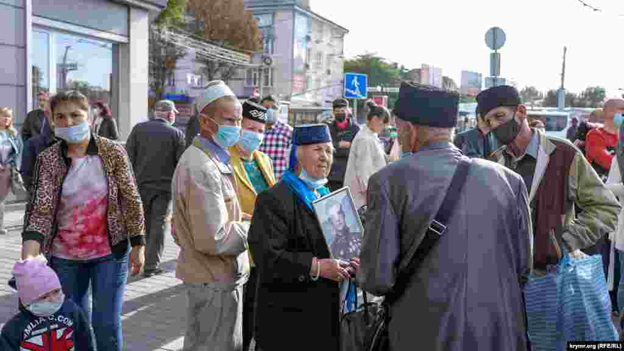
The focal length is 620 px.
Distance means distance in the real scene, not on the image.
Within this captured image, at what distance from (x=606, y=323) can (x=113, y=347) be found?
114 inches

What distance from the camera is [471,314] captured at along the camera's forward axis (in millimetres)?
2379

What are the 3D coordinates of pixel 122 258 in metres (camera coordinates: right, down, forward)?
(-1.20, 0.53, 3.91)

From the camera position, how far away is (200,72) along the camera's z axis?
193 feet

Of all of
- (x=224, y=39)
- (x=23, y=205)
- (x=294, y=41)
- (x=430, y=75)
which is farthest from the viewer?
(x=294, y=41)

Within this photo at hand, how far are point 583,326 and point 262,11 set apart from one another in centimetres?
6408

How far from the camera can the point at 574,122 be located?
23.1m

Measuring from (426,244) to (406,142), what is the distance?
465mm

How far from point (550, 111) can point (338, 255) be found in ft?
104

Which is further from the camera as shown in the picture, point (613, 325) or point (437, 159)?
point (613, 325)

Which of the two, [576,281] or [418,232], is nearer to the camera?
[418,232]

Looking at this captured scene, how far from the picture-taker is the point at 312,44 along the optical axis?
6962 cm

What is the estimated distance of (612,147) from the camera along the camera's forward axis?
6.49 m

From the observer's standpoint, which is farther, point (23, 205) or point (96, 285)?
point (23, 205)

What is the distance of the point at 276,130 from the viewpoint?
7.68 metres

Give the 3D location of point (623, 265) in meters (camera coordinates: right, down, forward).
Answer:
(2.38, 0.69, 4.71)

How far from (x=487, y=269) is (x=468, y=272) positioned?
0.08 metres

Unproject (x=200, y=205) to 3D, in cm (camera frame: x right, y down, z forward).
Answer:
(-59, 16, 324)

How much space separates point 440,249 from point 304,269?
928 millimetres

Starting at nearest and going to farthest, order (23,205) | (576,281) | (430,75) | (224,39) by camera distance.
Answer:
(576,281)
(23,205)
(430,75)
(224,39)

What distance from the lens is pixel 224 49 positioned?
165ft

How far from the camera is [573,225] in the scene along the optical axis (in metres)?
3.30

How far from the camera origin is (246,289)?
445cm
